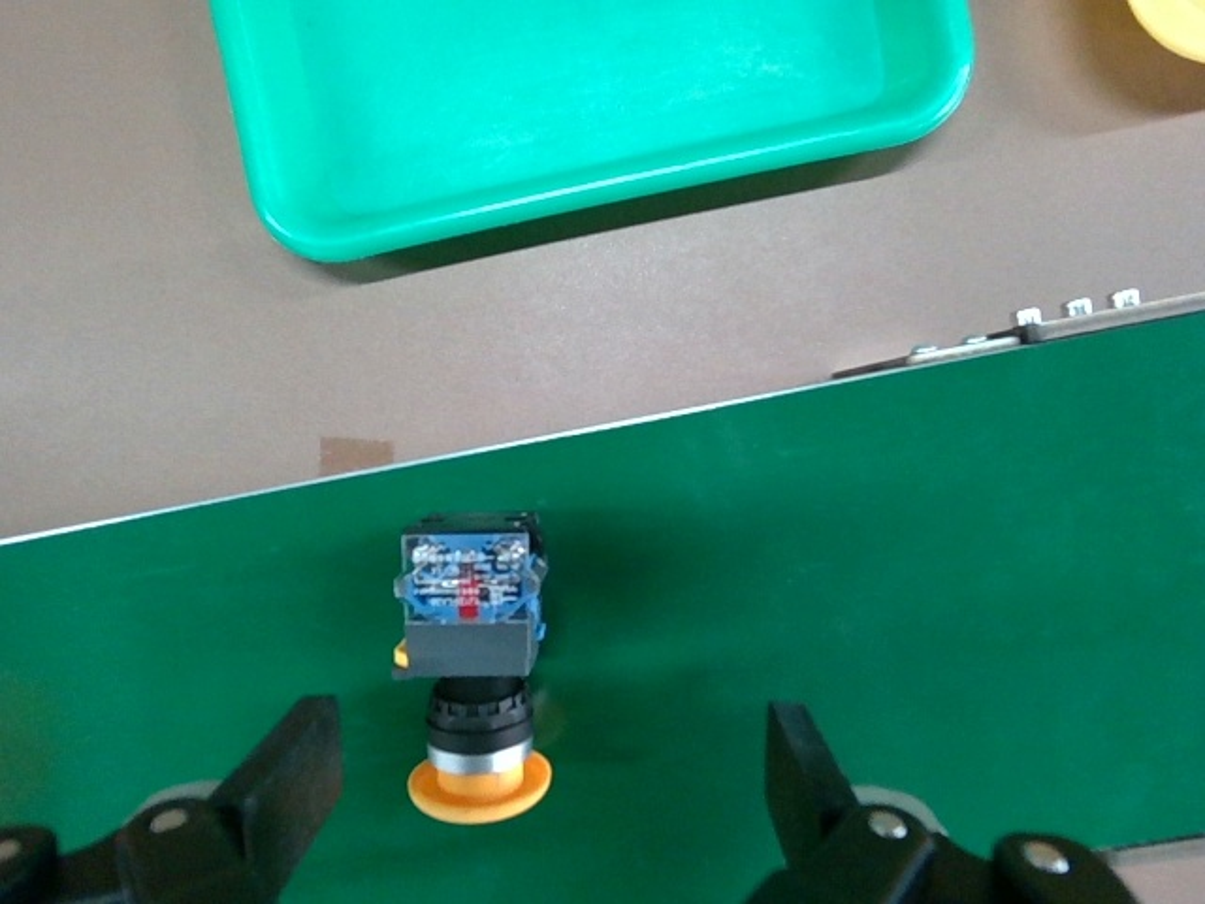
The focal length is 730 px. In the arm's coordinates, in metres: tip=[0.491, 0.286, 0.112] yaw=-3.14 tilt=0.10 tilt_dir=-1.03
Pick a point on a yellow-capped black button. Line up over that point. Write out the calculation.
Yellow-capped black button: pixel (471, 658)
Where the gripper would land: (578, 655)
Gap right in the picture ≈ -0.022 m
Gap up in the picture ≈ 0.012 m
Picture right, in the arm's axes = (cos(yaw), sin(yaw)) = (cos(-3.14), sin(-3.14)) = (-1.000, -0.002)
Picture up, in the arm's axes = (-sin(yaw), cos(yaw)) = (0.002, -1.000)
Move = gap right × picture right + gap up × picture up = -0.022 × (-1.000, -0.002) + 0.012 × (0.002, -1.000) = (0.022, -0.012) m
Target = tip + move = (0.491, 0.286) + (0.022, -0.012) = (0.513, 0.274) m
Length of the move = √(0.022² + (-0.012)²) = 0.025 m
Lined up before the move (within 0.02 m)? 0.025 ≥ 0.02, so no
